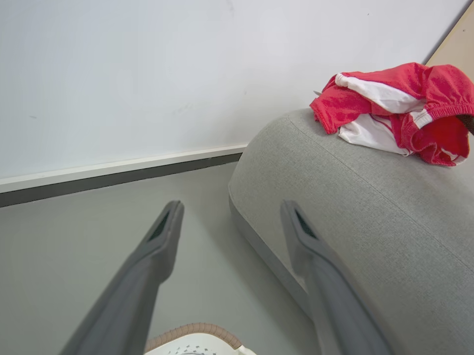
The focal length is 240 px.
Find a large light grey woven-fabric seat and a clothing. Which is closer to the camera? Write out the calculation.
Large light grey woven-fabric seat: pixel (431, 228), depth ~ 32.1 cm
Clothing: pixel (411, 95), depth ~ 37.2 cm
Depths: 32.1 < 37.2
Answer: large light grey woven-fabric seat
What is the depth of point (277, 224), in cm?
46.6
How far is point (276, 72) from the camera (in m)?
0.696
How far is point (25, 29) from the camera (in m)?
0.326
